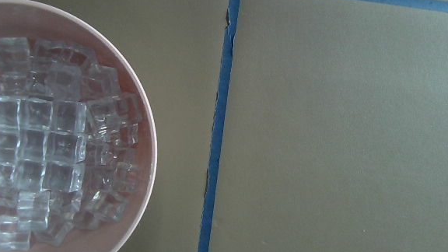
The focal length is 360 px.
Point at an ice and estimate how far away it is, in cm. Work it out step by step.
Pixel: (9, 238)
Edge pixels: (12, 215), (12, 250)
Span in pixels = 250 - 215 = 35 px
Actual span ≈ 2.7 cm
Distance = focal length · actual span / span in pixels = 360 · 2.7 / 35 = 27.8 cm
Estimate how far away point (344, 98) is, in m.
0.340
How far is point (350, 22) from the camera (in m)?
0.336
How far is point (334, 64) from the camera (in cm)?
33.8
